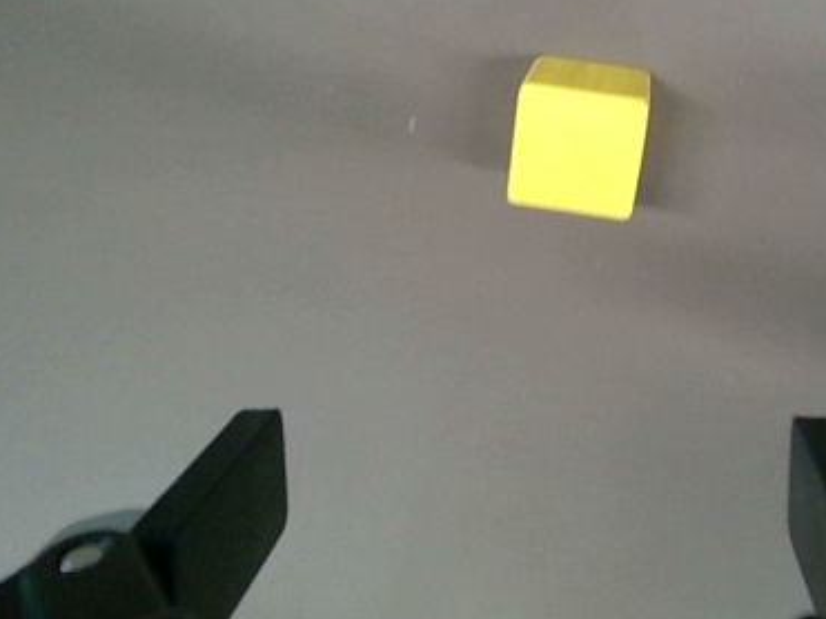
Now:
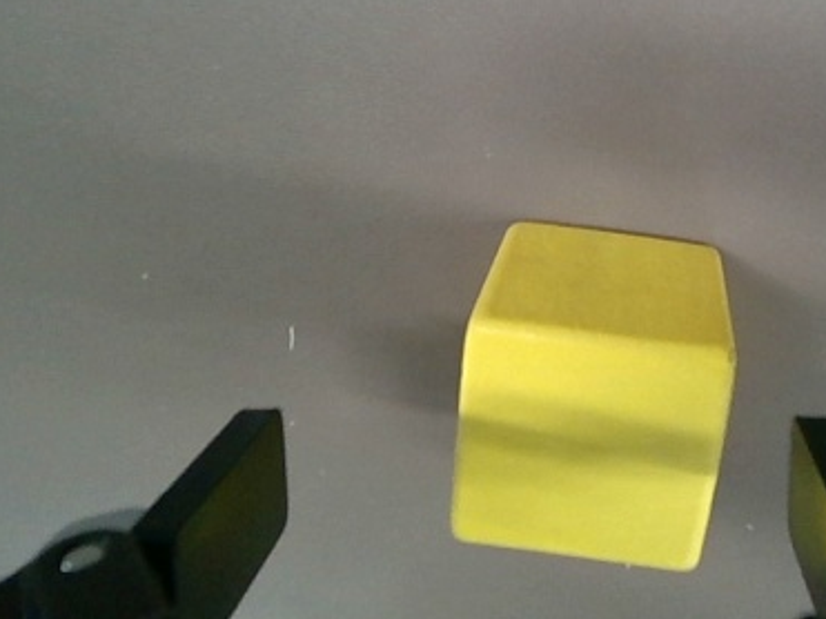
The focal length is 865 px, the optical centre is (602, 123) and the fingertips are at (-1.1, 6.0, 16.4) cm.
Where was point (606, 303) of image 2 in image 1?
[587, 81]
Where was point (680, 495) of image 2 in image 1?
[622, 177]
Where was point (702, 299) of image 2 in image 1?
[637, 83]
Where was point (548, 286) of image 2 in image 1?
[557, 76]
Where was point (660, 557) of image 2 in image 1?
[613, 211]
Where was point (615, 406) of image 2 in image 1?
[591, 129]
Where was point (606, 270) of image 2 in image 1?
[587, 73]
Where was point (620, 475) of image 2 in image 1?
[592, 166]
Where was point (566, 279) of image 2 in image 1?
[567, 74]
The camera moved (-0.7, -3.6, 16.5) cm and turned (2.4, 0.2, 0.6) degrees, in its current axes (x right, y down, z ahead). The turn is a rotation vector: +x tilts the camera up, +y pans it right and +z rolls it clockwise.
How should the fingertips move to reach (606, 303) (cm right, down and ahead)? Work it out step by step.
Same point in image 1: (587, 81)
Lens distortion: small
Corrected for the turn = (587, 81) rotated by (-2.4, -0.2, -0.6) degrees = (584, 117)
Parallax in y = 117 - 303 = -186 px
Pixels from centre = 117 - 123 = -6 px
Depth = (focal length · move down - pixels from centre · move ahead) / parallax = (865 · (-3.6) - (-6) · 16.5) / (-186) = (-3114 - (-99)) / (-186) = -3015 / (-186) = 16.2 cm
Right of the camera = (x - centre x) · depth / focal length = (606 - 602) · 16.2 / 865 = 0.1 cm
Down from the camera = (y - centre y) · depth / focal length = (303 - 123) · 16.2 / 865 = 3.4 cm
Offset = (right, down, depth) - fingertips = (0.1, 3.4, 16.2) - (-1.1, 6.0, 16.4) = (1.2, -2.6, -0.2) cm
If I closed now, would that point be between the fingertips? no
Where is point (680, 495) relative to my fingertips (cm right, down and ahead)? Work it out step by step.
Same point in image 1: (622, 177)
Lens distortion: small
Corrected for the turn = (622, 177) rotated by (-2.4, -0.2, -0.6) degrees = (620, 213)
Parallax in y = 213 - 495 = -282 px
Pixels from centre = 213 - 123 = 90 px
Depth = (focal length · move down - pixels from centre · move ahead) / parallax = (865 · (-3.6) - 90 · 16.5) / (-282) = (-3114 - 1485) / (-282) = -4599 / (-282) = 16.3 cm
Right of the camera = (x - centre x) · depth / focal length = (680 - 602) · 16.3 / 865 = 1.5 cm
Down from the camera = (y - centre y) · depth / focal length = (495 - 123) · 16.3 / 865 = 7.0 cm
Offset = (right, down, depth) - fingertips = (1.5, 7.0, 16.3) - (-1.1, 6.0, 16.4) = (2.6, 1.0, -0.1) cm
If I closed now, would that point be between the fingertips? maybe
